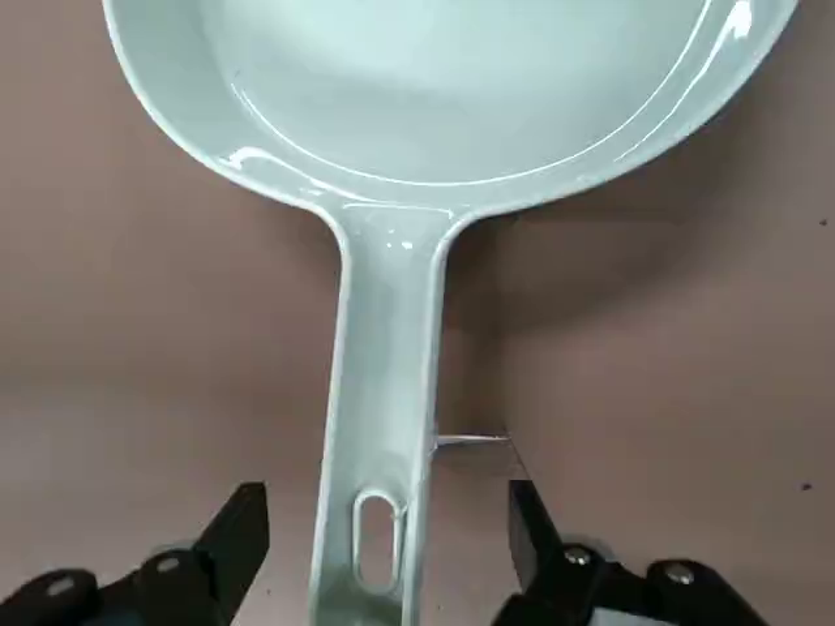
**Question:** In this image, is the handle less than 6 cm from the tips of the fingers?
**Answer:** yes

